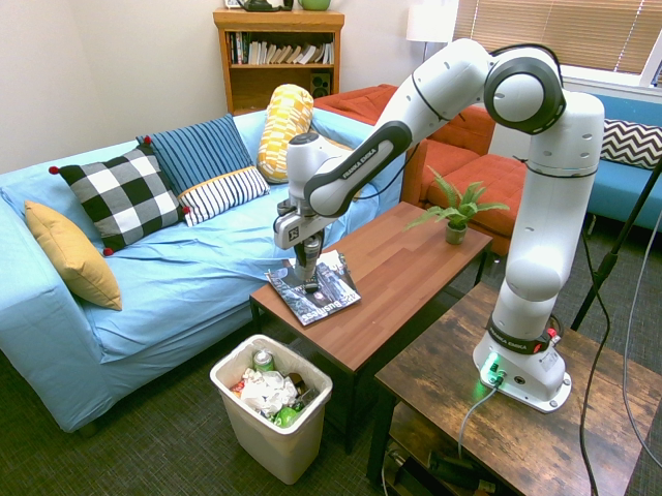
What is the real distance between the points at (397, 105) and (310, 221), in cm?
37.5
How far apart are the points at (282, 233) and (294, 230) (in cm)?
3.4
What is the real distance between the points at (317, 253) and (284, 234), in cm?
17.8
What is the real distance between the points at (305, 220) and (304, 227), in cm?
1.8
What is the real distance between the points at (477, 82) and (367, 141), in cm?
20.6
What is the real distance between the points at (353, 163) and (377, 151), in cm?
5.1
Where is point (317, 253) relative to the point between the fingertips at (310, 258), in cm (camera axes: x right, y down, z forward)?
1.7, -1.4, 0.7
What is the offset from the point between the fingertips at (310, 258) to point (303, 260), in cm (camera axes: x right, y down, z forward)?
-1.7, 0.5, -3.3
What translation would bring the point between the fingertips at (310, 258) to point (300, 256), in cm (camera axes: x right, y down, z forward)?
-2.6, -0.6, -3.5
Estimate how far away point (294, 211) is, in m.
0.972
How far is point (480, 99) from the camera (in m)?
0.704
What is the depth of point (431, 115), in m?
0.725
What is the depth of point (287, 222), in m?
0.952
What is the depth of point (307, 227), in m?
1.013
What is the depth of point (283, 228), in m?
0.954
